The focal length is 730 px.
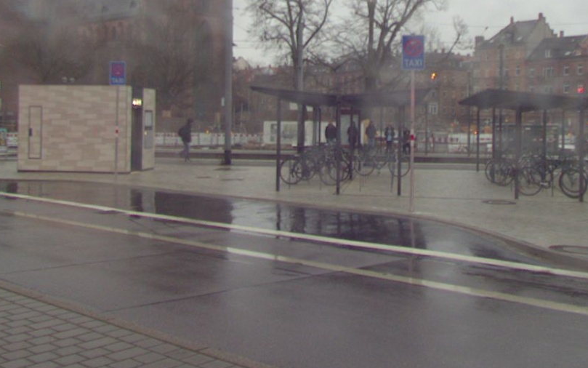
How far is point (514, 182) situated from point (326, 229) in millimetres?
5177

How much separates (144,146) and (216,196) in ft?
30.7

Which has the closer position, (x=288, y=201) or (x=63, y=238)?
(x=288, y=201)

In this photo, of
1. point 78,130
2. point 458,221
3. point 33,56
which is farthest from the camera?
point 33,56

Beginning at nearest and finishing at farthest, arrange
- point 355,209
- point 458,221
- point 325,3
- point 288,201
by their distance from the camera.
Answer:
point 458,221, point 355,209, point 288,201, point 325,3

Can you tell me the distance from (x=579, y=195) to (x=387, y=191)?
488cm

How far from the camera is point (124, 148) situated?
23413mm

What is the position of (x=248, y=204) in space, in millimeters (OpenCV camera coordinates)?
(-919, 384, 15255)

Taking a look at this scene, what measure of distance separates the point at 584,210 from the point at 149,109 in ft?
50.1

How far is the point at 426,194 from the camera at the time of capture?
18.2 metres

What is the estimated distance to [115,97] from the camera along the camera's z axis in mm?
23338

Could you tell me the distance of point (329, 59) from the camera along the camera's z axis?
199 feet

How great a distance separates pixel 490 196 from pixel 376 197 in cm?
302

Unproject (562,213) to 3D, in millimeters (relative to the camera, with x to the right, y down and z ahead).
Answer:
(5521, 579, 14851)

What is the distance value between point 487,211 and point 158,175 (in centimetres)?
1340

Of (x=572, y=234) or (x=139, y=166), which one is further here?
(x=139, y=166)

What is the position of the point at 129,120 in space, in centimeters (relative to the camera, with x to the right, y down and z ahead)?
(-530, -201, 2364)

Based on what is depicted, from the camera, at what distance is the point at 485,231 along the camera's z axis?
1087 cm

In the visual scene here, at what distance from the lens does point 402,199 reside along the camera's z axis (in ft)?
55.9

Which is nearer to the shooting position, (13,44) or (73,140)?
(73,140)

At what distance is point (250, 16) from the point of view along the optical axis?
6254 centimetres

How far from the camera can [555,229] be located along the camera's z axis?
38.1 feet

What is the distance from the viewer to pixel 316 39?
63114mm
